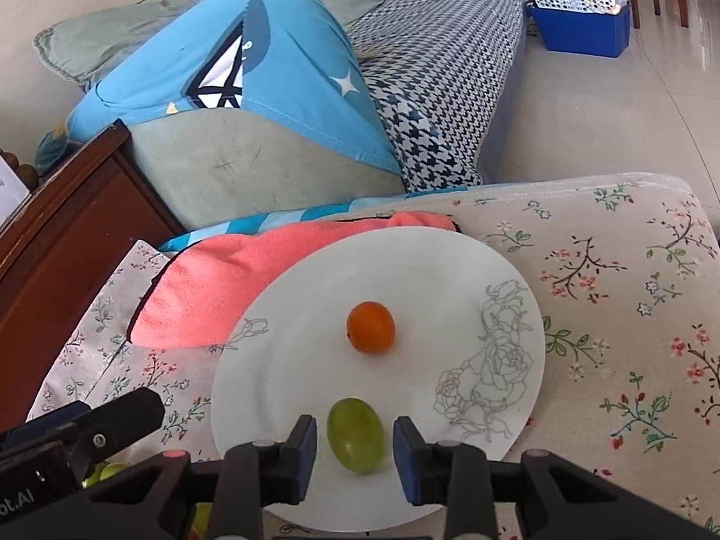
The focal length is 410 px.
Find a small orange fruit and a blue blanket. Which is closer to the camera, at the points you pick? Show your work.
Small orange fruit: at (371, 326), depth ≈ 23.8 cm
Blue blanket: at (245, 69), depth ≈ 30.0 cm
Comparison: 23.8 < 30.0
Closer to the camera: small orange fruit
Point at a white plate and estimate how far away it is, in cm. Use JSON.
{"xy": [301, 356], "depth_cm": 26.6}
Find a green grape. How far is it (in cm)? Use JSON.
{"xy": [356, 442], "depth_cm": 19.4}
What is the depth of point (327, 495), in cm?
19.4
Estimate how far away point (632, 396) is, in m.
0.17
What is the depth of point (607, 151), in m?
0.77
